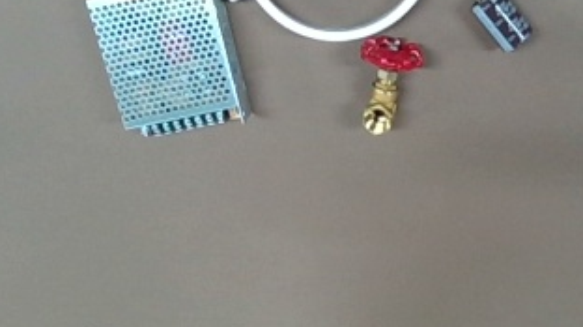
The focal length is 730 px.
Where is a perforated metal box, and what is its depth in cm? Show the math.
Position in the image: (163, 28)
Edges: (106, 70), (232, 39)
Size in pixels = √((232 - 106)² + (70 - 39)²) = 130 px
Real size ≈ 10.3 cm
Distance = focal length · real size / size in pixels = 730 · 10.3 / 130 = 57.8 cm
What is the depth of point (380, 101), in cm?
59.3
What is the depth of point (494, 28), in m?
0.583
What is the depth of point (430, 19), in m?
0.607
